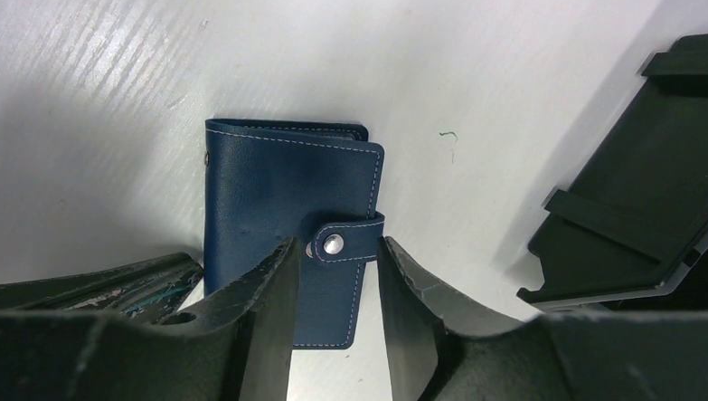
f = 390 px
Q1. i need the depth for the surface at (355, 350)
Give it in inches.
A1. 9.0 in.

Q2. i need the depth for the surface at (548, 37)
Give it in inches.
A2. 7.9 in.

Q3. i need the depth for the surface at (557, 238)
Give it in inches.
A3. 8.8 in.

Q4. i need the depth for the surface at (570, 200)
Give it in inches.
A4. 8.6 in.

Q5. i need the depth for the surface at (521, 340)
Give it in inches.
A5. 1.5 in.

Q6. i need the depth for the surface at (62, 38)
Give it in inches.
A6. 5.7 in.

